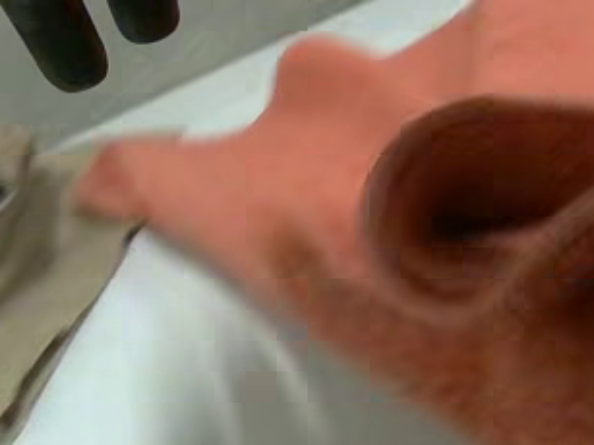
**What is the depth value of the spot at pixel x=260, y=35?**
Approximately 70.2 cm.

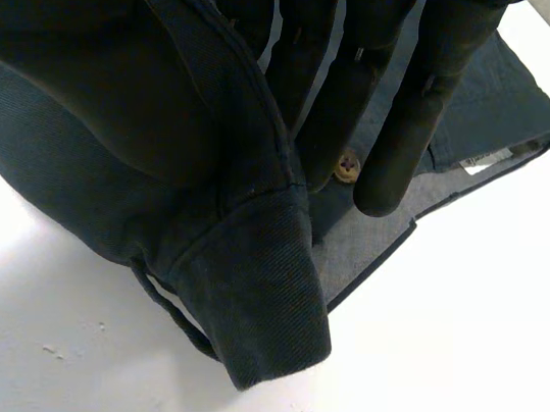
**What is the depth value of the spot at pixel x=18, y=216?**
Approximately 13.3 cm.

